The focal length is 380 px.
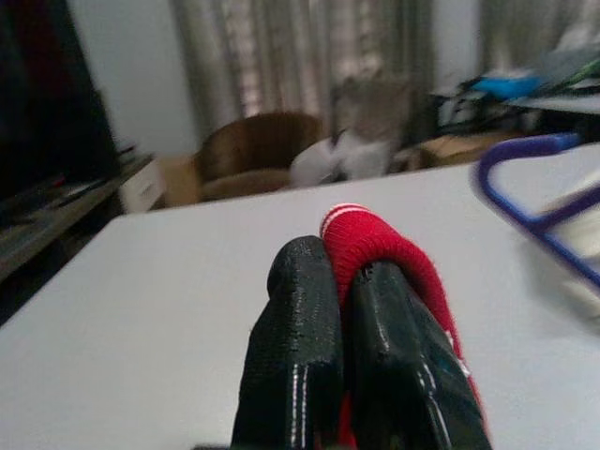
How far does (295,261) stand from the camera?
0.078m

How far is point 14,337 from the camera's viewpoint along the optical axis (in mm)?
462

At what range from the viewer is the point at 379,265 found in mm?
76

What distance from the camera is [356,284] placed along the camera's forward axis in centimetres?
7.3

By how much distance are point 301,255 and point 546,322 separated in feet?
1.212

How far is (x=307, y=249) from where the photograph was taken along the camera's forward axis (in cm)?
8.2

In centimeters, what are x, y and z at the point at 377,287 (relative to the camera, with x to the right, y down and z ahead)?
(1.4, 1.1, 7.0)

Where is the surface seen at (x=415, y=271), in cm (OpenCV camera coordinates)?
(2.4, 1.0, 8.0)

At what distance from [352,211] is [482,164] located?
0.188 ft

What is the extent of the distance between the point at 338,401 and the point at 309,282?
2.1 cm

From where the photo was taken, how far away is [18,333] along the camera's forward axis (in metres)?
0.469

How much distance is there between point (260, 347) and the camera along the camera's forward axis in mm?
64

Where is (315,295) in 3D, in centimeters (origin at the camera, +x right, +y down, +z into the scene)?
(0.2, 1.3, 6.8)

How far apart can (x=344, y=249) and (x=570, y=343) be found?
354 mm

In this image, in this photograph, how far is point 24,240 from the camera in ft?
3.194

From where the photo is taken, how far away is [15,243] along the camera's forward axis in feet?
3.171
